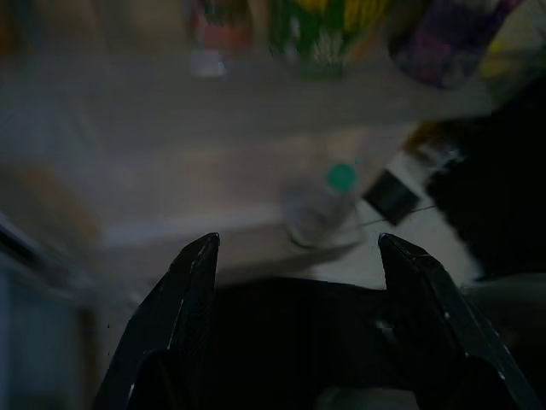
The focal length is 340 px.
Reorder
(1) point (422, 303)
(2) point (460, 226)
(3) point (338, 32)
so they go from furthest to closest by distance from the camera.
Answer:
(2) point (460, 226) > (3) point (338, 32) > (1) point (422, 303)

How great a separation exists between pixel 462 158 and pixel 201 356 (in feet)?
3.345

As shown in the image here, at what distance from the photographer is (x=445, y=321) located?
0.071 meters

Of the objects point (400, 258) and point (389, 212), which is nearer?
point (400, 258)

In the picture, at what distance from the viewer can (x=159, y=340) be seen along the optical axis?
0.066 metres

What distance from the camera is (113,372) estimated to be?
6.1 centimetres

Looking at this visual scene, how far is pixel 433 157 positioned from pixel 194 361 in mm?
1064

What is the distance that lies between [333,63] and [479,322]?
219mm

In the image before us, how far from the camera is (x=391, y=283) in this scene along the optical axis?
9.8 cm

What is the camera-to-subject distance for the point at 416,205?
1012 mm

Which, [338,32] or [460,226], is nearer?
[338,32]

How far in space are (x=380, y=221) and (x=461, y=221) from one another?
22.6 cm

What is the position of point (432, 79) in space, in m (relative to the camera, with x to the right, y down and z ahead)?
(0.125, -0.100, 0.268)

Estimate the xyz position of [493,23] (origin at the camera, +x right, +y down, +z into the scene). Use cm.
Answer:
(14.6, -12.1, 22.5)

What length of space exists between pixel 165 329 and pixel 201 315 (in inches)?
0.85

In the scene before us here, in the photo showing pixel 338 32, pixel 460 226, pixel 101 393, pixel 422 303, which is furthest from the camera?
pixel 460 226

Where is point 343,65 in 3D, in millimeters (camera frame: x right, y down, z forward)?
(51, -104, 251)

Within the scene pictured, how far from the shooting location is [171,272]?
0.278 ft

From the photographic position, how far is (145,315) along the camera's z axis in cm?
7.3

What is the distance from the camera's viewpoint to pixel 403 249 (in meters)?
0.095

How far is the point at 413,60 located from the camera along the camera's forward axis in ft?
0.831

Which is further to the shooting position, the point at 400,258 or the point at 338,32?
the point at 338,32

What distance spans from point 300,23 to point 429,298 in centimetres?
20.3
